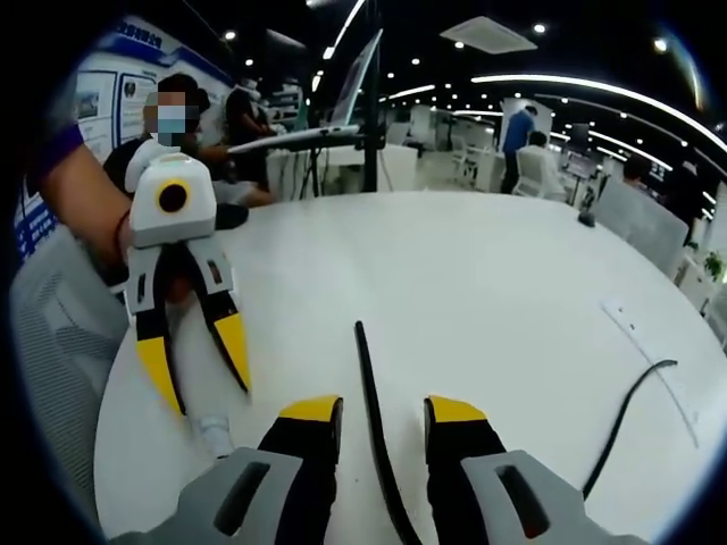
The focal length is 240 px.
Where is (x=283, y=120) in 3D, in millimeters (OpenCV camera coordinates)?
(-1563, -2799, 3199)

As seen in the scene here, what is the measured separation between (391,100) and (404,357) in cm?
606.0

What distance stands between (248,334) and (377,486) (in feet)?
0.501

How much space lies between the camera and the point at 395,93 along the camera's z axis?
168.91 inches

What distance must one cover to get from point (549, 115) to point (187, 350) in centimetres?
633.3

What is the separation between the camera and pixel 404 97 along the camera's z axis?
432.9 cm

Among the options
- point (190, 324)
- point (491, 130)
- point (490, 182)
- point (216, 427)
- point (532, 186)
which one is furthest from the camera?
point (491, 130)

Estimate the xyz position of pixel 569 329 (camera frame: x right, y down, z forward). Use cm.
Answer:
(20.3, 4.7, 18.8)

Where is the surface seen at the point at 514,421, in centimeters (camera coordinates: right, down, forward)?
(9.3, 9.2, 12.3)

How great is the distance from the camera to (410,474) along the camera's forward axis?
0.102 m

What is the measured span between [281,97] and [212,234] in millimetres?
4535

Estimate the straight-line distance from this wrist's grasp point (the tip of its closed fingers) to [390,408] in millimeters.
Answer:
21

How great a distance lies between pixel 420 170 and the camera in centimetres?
450.8

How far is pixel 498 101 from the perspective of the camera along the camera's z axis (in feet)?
12.727

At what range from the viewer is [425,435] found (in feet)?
0.368

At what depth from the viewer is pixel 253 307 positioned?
0.208 m

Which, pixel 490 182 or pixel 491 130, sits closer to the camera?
pixel 490 182

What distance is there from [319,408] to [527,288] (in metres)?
0.258

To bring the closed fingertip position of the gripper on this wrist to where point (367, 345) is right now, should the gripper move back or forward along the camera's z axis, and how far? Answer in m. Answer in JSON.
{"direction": "forward", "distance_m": 0.050}

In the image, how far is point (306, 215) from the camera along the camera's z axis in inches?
15.81

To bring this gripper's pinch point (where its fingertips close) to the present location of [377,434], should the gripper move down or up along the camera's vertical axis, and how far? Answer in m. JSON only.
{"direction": "down", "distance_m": 0.025}

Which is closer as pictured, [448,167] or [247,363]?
[247,363]

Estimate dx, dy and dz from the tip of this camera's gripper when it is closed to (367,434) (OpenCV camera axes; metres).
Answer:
(-0.009, 0.027, -0.002)

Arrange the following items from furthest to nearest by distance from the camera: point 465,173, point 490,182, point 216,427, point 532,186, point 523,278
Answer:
point 465,173
point 490,182
point 532,186
point 523,278
point 216,427

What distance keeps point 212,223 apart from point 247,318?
0.090m

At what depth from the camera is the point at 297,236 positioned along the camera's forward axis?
329mm
